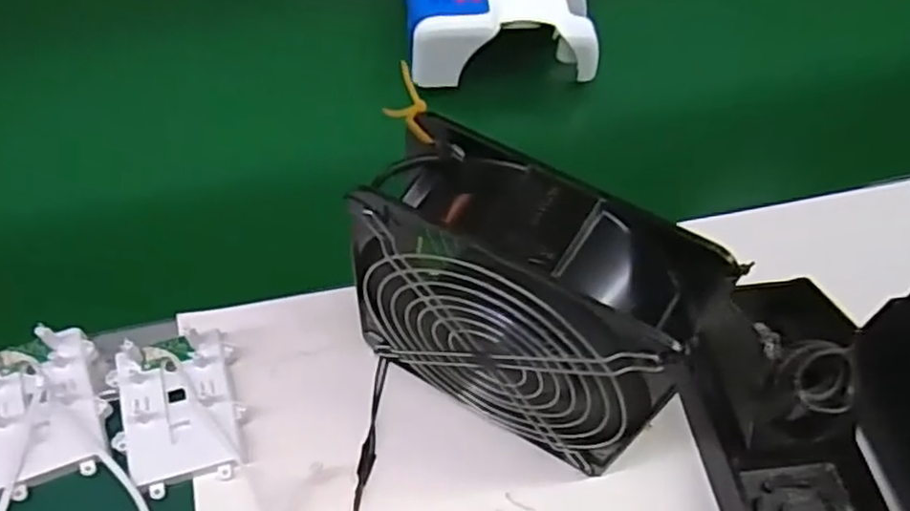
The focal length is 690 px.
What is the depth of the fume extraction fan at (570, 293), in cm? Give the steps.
Edge pixels: (348, 203), (673, 387)
True size ≈ 17.8 cm
Apparent size = √((673 - 348)² + (387 - 203)²) = 373 px
Distance from the camera = focal length · true size / apparent size = 690 · 17.8 / 373 = 32.9 cm
